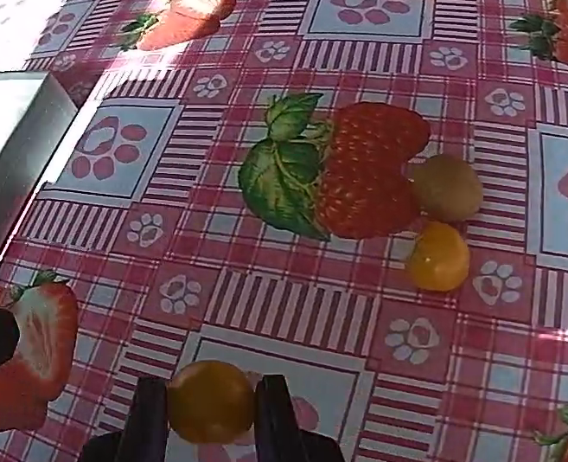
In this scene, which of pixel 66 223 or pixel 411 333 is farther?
pixel 66 223

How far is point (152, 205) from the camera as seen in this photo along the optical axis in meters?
0.25

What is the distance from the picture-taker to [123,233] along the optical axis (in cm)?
24.4

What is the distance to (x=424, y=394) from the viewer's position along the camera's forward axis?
0.18 meters

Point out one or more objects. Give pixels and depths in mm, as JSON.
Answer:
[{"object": "tray", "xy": [12, 163], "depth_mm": 259}, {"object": "greenish fruit", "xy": [446, 187], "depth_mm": 193}]

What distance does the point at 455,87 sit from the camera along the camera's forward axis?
0.801 feet

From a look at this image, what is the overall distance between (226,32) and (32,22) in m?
0.20

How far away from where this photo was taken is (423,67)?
25.5 cm

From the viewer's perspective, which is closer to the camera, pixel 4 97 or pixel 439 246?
pixel 439 246

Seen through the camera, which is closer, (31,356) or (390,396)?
(390,396)

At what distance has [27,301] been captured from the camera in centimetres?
23.6

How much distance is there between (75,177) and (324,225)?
0.459 feet

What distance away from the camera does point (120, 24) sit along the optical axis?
0.34 metres

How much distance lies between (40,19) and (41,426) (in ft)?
1.11

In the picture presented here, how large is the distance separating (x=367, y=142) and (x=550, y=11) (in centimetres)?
14.6

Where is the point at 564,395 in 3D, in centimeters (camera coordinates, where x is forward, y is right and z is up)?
(16.3, 10.1, -5.5)

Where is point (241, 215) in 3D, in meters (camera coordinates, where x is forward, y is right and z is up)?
(0.232, -0.018, 0.007)

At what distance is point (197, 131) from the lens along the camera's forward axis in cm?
26.8
